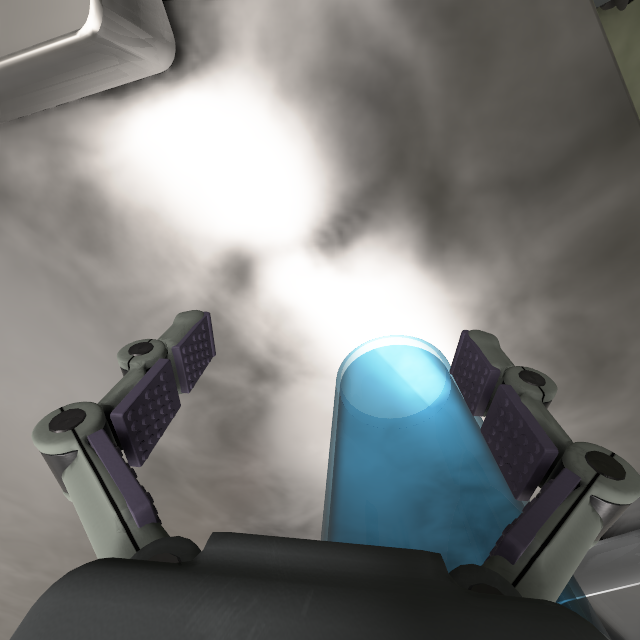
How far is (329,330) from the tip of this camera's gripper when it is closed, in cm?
5.2

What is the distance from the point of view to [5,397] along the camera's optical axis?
0.237m

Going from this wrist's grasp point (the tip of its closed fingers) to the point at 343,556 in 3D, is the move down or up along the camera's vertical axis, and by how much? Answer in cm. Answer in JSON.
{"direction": "down", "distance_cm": 2.7}

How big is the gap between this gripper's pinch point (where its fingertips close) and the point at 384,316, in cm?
5.7

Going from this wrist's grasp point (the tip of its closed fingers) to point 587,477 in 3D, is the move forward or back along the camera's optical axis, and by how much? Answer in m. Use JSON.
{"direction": "back", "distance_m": 0.067}

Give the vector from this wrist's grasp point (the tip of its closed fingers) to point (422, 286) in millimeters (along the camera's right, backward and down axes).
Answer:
(51, -35, -28)

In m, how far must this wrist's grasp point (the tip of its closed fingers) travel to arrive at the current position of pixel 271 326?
0.064

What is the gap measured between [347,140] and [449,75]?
0.154ft

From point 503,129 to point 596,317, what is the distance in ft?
0.387

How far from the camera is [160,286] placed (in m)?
0.184

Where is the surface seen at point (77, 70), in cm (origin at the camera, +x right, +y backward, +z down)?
(-8.4, -10.9, -8.7)

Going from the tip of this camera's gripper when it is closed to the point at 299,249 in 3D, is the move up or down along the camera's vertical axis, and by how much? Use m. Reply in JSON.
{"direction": "up", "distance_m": 0.047}

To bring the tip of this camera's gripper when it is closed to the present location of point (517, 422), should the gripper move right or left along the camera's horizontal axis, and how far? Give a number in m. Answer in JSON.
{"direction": "right", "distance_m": 0.051}

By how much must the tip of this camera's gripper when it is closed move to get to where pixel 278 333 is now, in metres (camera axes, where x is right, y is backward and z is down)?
(-0.031, -0.055, -0.001)

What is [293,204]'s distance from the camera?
157mm

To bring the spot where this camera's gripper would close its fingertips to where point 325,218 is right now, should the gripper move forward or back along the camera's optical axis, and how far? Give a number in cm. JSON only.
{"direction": "forward", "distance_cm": 2.0}

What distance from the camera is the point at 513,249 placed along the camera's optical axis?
162mm

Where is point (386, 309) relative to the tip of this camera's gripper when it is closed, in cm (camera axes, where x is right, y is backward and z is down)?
(3.3, -4.3, -1.5)

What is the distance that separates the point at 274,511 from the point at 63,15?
1.129 ft

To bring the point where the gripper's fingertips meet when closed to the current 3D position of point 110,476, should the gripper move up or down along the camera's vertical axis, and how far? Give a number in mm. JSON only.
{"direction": "down", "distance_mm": 25}
